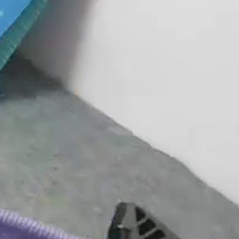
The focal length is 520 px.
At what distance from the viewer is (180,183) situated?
48.8 centimetres

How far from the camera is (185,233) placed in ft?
1.440

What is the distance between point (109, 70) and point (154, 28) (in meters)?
0.081

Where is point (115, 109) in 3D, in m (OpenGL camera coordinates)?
(-0.005, 0.011, -0.612)

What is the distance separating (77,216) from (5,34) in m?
0.226

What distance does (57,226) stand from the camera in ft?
1.340

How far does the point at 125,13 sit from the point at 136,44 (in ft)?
0.119

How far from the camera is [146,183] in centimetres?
47.7

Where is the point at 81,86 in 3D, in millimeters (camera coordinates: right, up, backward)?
(-46, 40, -640)

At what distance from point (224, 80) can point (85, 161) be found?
0.536 ft

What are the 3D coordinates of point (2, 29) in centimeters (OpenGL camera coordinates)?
(-12.3, 9.6, -54.3)

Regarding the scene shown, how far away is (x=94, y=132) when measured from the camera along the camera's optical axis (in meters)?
0.521

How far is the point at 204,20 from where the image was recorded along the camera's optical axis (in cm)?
53.0

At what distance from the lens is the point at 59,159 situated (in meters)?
0.476

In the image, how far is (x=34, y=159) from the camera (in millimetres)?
468

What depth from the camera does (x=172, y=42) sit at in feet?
1.838

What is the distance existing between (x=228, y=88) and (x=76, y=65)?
19.3 cm
